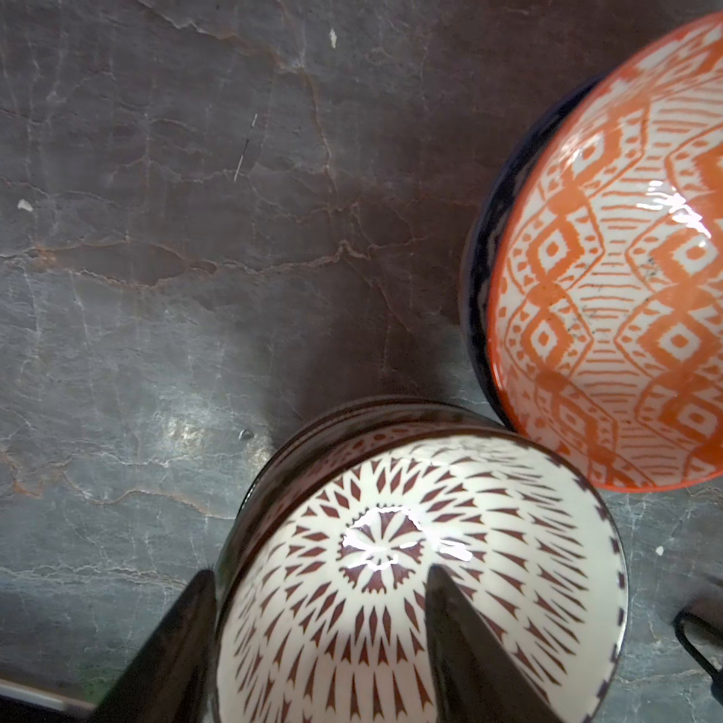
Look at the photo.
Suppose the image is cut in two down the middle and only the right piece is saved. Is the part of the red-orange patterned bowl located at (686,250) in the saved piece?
yes

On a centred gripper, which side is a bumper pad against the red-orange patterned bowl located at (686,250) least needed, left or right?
left

